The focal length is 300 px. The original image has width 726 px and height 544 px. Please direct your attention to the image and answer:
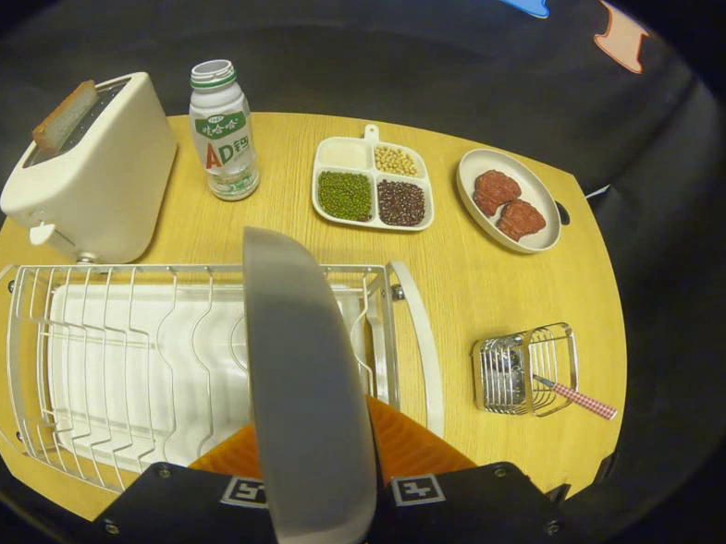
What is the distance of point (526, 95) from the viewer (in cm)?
42.7

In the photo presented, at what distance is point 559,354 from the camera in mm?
361

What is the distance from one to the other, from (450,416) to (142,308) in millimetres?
362

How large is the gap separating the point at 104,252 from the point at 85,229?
43 millimetres

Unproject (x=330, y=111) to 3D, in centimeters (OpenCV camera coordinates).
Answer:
(-5.0, -33.0, 46.6)

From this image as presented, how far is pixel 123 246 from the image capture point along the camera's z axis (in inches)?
9.01

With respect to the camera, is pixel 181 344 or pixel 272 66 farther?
pixel 272 66

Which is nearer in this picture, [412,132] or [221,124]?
[221,124]

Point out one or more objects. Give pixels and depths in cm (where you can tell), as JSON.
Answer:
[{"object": "spoon", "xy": [574, 396], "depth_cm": 22.1}, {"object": "table", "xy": [475, 282], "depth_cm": 37.1}, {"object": "wire basket", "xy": [528, 368]}, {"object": "dish rack", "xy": [106, 366], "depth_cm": 21.7}, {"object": "plate", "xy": [304, 384]}]

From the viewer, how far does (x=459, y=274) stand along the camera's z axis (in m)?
0.37

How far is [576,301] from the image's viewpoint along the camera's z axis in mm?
406

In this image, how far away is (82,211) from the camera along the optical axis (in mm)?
158

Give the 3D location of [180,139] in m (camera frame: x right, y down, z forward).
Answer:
(-0.264, -0.234, 0.350)

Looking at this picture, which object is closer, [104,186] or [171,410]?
[104,186]

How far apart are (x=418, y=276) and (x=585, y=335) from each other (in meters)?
0.32

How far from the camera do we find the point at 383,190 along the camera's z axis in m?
0.37

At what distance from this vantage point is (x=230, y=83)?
18.5 cm
